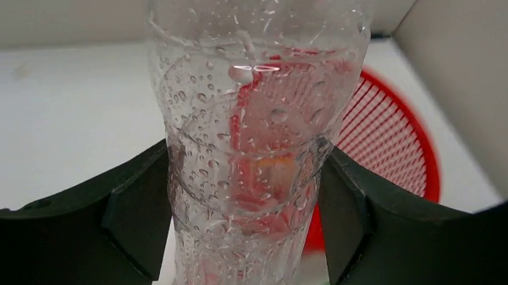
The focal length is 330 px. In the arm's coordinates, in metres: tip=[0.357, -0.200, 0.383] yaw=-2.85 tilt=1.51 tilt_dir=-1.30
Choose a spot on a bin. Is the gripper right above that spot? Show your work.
Bin: pixel (392, 147)
Spot straight below the gripper: (175, 275)
Gap right in the image: about 0.264 m
Gap up in the image: about 0.154 m
Image right, in the arm's axes = (cos(yaw), sin(yaw)) = (cos(-2.85), sin(-2.85)) = (-0.958, -0.287)
Image up, in the arm's axes = (-sin(yaw), cos(yaw)) = (0.287, -0.958)
Move = gap right * image right + gap up * image up = 0.264 * (-0.958, -0.287) + 0.154 * (0.287, -0.958) = (-0.209, -0.223) m
Target = tip + move = (0.357, -0.200) + (-0.209, -0.223) = (0.148, -0.423) m
Length of the move = sqrt((-0.209)^2 + (-0.223)^2) = 0.306 m
Lined up (within 0.02 m)? 0.306 >= 0.02, so no
